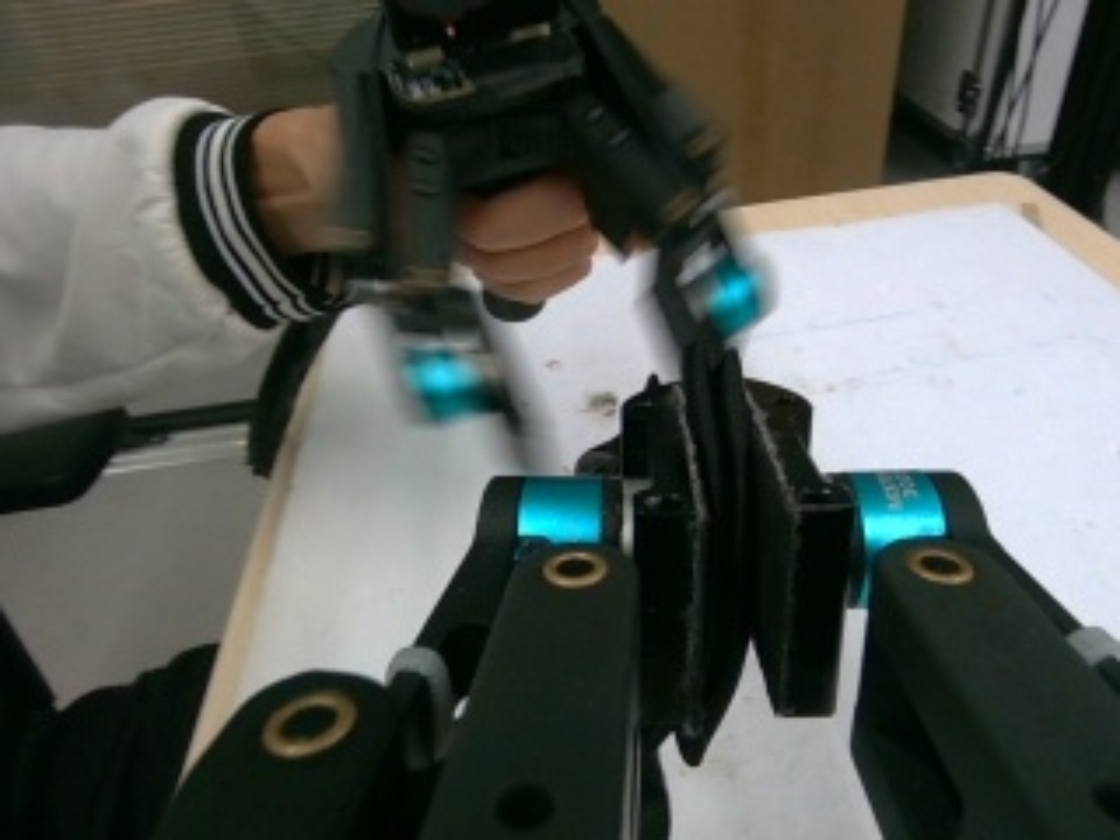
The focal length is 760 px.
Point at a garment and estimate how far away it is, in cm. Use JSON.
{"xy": [92, 281], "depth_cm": 29.8}
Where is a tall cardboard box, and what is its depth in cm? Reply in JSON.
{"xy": [782, 64], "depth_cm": 179.3}
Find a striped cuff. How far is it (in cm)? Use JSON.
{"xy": [278, 288], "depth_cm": 30.8}
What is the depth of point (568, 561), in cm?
7.1
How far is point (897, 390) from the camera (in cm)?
41.8
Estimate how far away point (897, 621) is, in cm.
6.6
